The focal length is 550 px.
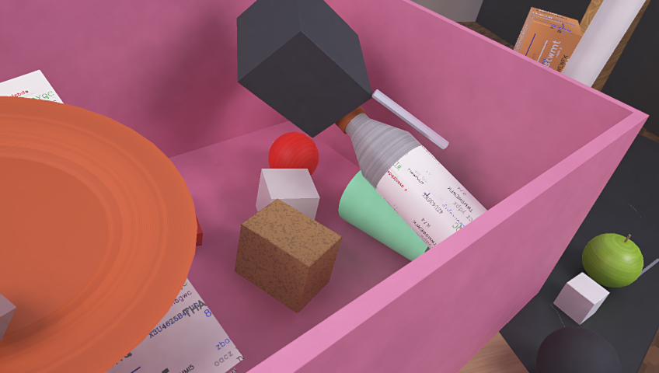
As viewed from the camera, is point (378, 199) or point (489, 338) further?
point (378, 199)

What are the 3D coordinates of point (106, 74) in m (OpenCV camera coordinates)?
(-0.213, -0.107, 0.522)

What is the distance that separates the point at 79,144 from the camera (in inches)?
13.99

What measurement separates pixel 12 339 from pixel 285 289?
25.6 centimetres

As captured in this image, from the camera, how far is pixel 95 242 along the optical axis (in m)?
0.310

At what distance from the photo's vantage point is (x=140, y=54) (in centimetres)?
53.6

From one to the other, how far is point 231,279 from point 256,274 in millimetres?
27

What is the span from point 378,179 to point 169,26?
257 mm

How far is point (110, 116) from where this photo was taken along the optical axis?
551 mm

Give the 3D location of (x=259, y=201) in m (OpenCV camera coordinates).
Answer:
(-0.075, 0.016, 0.586)

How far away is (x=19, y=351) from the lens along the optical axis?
250 millimetres

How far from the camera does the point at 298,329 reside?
480mm

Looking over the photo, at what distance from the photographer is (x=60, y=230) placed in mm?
311

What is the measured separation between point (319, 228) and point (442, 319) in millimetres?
198

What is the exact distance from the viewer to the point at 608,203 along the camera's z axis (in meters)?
0.767

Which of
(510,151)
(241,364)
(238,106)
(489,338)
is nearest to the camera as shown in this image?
(241,364)

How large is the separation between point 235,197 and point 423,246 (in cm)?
21.5

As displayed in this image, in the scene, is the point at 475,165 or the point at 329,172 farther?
the point at 329,172

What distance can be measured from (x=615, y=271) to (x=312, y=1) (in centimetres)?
42.3

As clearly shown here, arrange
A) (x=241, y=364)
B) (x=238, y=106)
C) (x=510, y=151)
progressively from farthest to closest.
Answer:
(x=238, y=106)
(x=510, y=151)
(x=241, y=364)

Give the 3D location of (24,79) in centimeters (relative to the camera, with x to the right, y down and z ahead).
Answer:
(-21.1, -7.4, 37.8)

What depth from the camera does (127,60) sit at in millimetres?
529
